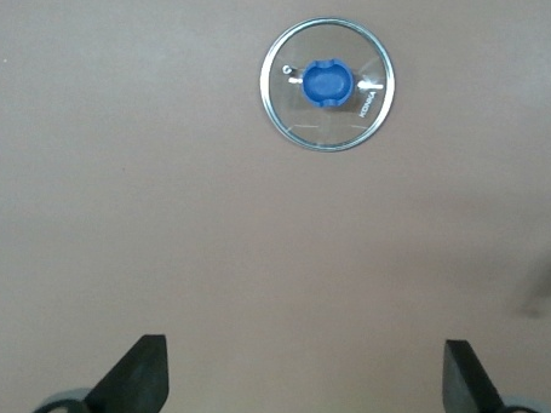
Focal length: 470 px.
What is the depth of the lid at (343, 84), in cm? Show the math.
Real size: about 17.6 cm
Edge pixels: (260, 84), (394, 84)
Size in the image = 394 - 260 = 134 px
Distance = focal length * real size / size in the image = 470 * 17.6 / 134 = 61.7 cm
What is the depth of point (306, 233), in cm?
65.3
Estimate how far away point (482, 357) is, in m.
0.680
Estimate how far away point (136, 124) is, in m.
0.631
